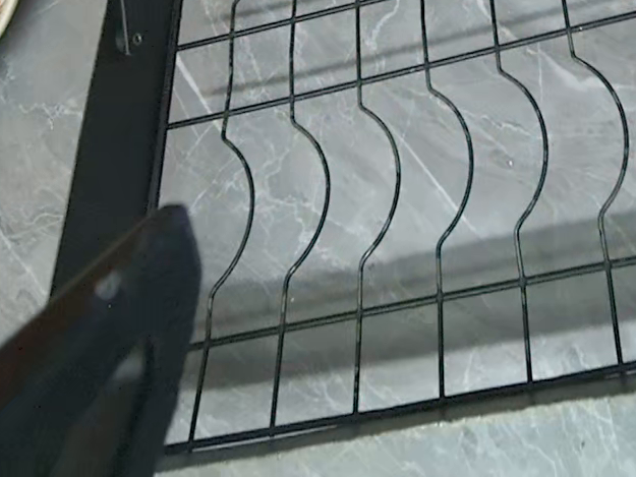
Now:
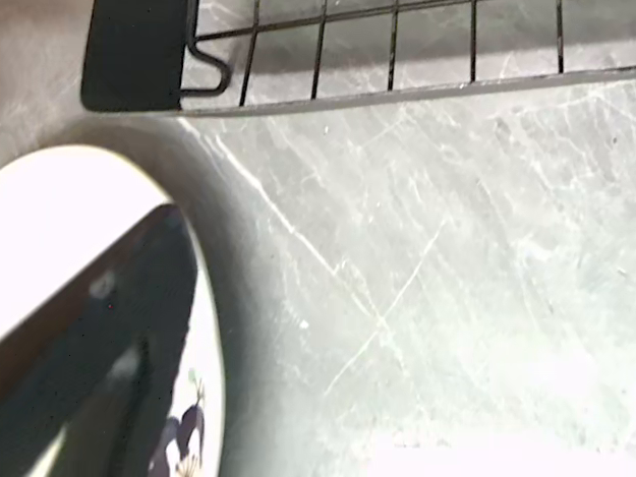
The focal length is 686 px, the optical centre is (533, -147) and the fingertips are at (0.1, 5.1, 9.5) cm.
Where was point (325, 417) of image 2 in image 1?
out of view
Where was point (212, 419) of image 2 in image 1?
out of view
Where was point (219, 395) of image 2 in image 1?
out of view
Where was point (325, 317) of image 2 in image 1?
out of view
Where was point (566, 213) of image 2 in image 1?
out of view
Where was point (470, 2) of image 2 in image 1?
[436, 301]
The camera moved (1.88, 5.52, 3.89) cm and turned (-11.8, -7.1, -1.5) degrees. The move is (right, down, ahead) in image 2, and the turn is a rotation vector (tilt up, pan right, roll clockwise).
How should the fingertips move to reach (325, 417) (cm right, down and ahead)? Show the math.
Same point in image 1: out of view, so can't triangulate
Depth by eye ≈ 27.2 cm
Right of the camera ≈ -8.3 cm
Down from the camera ≈ 20.9 cm
Offset = (right, down, depth) − fingertips = (-8.3, 20.9, 27.2) − (0.1, 5.1, 9.5) = (-8.4, 15.8, 17.7) cm
Would the fingertips close on that exact spot? no
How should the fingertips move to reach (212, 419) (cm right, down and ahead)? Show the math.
Same point in image 1: out of view, so can't triangulate
Depth by eye ≈ 27.1 cm
Right of the camera ≈ -12.7 cm
Down from the camera ≈ 20.9 cm
Offset = (right, down, depth) − fingertips = (-12.7, 20.9, 27.1) − (0.1, 5.1, 9.5) = (-12.8, 15.8, 17.6) cm
Would the fingertips close on that exact spot? no
